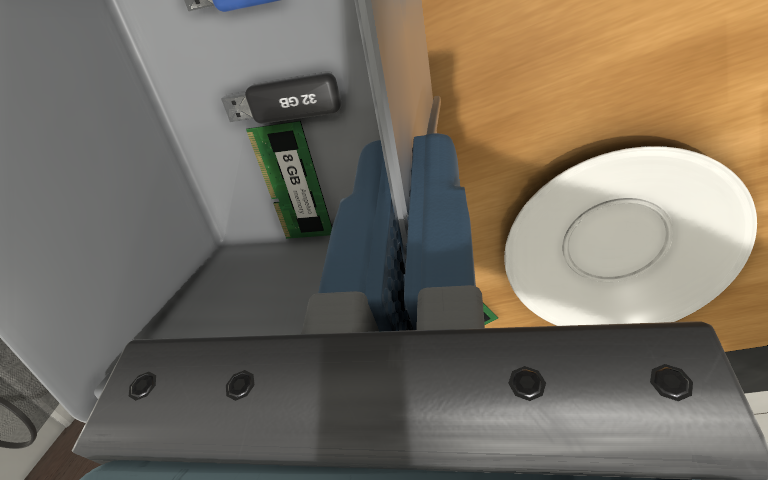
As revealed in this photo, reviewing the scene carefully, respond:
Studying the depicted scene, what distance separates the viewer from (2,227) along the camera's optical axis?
15.2 cm

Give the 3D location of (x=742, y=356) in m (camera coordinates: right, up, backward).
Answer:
(0.285, -0.093, -0.348)

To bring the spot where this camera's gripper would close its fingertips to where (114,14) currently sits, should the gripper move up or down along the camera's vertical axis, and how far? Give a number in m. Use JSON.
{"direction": "up", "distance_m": 0.089}

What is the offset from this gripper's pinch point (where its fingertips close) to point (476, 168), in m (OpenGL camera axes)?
(0.052, 0.032, -0.158)

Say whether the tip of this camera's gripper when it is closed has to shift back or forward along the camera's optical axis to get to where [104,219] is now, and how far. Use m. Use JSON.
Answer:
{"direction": "forward", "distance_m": 0.062}

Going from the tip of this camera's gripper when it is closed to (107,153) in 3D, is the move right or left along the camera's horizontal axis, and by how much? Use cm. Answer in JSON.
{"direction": "left", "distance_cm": 13.3}

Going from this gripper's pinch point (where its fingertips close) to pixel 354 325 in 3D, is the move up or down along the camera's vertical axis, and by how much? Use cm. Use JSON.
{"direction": "down", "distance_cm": 3.1}

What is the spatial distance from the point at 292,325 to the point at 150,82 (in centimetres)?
14.1

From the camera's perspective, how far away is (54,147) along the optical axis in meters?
0.17

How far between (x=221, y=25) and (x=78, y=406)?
0.570 feet

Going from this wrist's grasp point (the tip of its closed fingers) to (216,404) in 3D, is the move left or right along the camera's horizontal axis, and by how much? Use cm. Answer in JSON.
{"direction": "left", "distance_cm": 3.5}

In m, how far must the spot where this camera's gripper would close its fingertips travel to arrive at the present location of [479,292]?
0.06

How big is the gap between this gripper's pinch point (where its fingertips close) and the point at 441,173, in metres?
0.03

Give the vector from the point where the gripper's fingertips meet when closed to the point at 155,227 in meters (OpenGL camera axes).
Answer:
(-0.125, -0.009, -0.091)

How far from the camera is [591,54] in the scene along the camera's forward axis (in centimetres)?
24.2

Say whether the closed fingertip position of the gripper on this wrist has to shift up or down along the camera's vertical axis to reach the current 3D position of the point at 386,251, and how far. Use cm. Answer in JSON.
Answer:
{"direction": "down", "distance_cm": 1.8}

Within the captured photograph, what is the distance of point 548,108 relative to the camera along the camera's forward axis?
0.26m

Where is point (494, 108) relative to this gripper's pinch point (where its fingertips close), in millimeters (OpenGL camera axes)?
(57, 64, -135)

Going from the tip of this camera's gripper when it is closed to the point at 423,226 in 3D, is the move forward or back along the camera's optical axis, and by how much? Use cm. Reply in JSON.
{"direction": "back", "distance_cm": 3.8}

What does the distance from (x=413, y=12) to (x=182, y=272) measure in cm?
17.8
